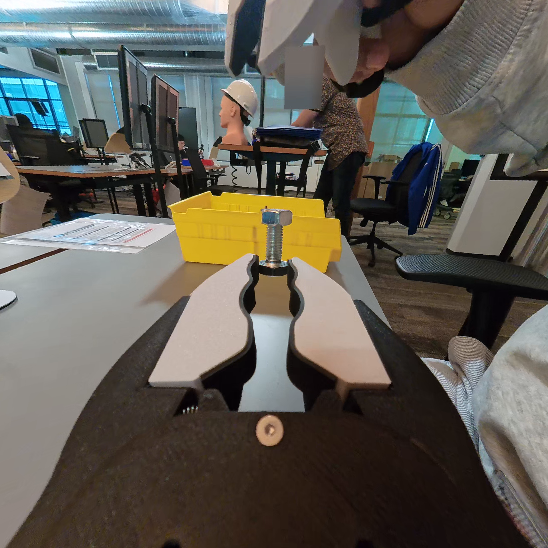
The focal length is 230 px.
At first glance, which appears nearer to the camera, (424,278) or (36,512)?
(36,512)

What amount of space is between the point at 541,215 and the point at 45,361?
11.130 ft

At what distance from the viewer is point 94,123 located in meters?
2.77

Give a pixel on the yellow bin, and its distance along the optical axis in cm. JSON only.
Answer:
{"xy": [296, 237], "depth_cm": 37.7}

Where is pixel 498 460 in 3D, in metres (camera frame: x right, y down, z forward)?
(0.179, 0.149, 0.183)

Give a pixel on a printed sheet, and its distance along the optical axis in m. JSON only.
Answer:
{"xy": [98, 234], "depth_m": 0.544}

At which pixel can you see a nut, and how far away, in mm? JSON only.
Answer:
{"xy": [271, 267], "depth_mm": 128}

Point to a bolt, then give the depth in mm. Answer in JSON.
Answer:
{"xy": [275, 237], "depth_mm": 126}

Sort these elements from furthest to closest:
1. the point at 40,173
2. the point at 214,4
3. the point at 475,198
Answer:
the point at 214,4, the point at 475,198, the point at 40,173

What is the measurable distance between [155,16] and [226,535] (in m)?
5.80

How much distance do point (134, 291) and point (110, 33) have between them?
21.267 ft

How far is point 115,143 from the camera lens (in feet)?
7.17

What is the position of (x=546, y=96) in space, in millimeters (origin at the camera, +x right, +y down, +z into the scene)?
(203, -132, 171)

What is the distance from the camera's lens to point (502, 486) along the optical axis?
0.595 feet

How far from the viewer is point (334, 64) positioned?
0.12 m

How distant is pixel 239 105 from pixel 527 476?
1.88m

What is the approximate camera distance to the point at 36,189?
2.14 m

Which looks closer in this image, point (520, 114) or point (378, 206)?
point (520, 114)

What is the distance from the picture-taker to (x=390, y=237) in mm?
3189

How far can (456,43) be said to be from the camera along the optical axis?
166 millimetres

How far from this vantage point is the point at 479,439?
0.21m
